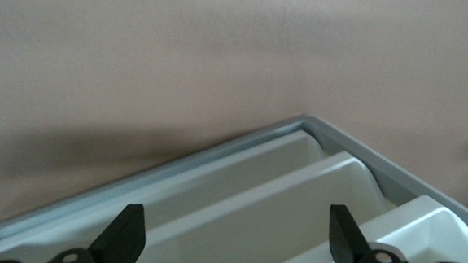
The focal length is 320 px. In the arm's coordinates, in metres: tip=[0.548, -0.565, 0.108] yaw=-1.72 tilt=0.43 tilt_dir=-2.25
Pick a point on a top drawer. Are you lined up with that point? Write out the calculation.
Top drawer: pixel (263, 190)
Spot straight below the gripper: (194, 141)
Error right in the image ≈ 0.027 m
Error up in the image ≈ -0.004 m
Image right, in the arm's axes = (cos(yaw), sin(yaw)) = (cos(-1.72), sin(-1.72)) = (-0.149, -0.989)
Image up, in the arm's axes = (-sin(yaw), cos(yaw)) = (0.989, -0.149)
Move = error right × image right + error up × image up = 0.027 × (-0.149, -0.989) + (-0.004) × (0.989, -0.149) = (-0.008, -0.026) m
Target = tip + move = (0.548, -0.565) + (-0.008, -0.026) = (0.540, -0.591) m
Length of the move = √((-0.008)² + (-0.026)²) = 0.027 m
Lined up (within 0.02 m)? 0.027 ≥ 0.02, so no
